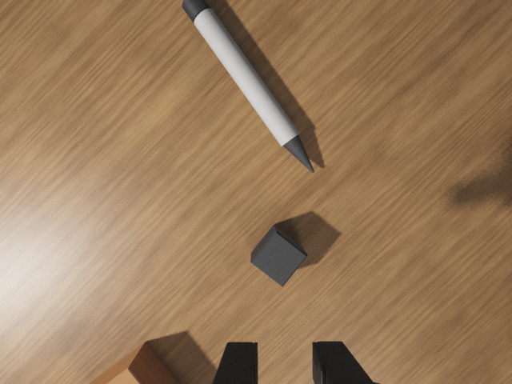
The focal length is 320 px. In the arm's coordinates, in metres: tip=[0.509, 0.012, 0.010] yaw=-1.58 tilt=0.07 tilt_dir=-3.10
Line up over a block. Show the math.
Block: pixel (278, 255)
Spot straight below the gripper: (271, 275)
Offset right in the picture ~ 0.004 m
Offset up in the picture ~ 0.012 m
Picture right, in the arm's axes = (cos(yaw), sin(yaw)) = (cos(-1.58), sin(-1.58)) = (-0.009, -1.000)
Picture up, in the arm's axes = (-sin(yaw), cos(yaw)) = (1.000, -0.009)
Move = offset right * picture right + offset up * picture up = 0.004 * (-0.009, -1.000) + 0.012 * (1.000, -0.009) = (0.012, -0.004) m
Goal = tip + move = (0.509, 0.012) + (0.012, -0.004) = (0.521, 0.008) m
Length of the move = sqrt(0.012**2 + (-0.004)**2) = 0.013 m
Lined up already (within 0.02 m)? 0.013 < 0.02, so yes
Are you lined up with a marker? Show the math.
Marker: pixel (246, 78)
Spot straight below the gripper: (271, 275)
Offset right in the picture ~ -0.015 m
Offset up in the picture ~ 0.129 m
Picture right, in the arm's axes = (cos(yaw), sin(yaw)) = (cos(-1.58), sin(-1.58)) = (-0.009, -1.000)
Picture up, in the arm's axes = (-sin(yaw), cos(yaw)) = (1.000, -0.009)
Move = offset right * picture right + offset up * picture up = -0.015 * (-0.009, -1.000) + 0.129 * (1.000, -0.009) = (0.129, 0.014) m
Goal = tip + move = (0.509, 0.012) + (0.129, 0.014) = (0.638, 0.026) m
Length of the move = sqrt(0.129**2 + 0.014**2) = 0.130 m
Lined up (within 0.02 m)? 0.130 >= 0.02, so no
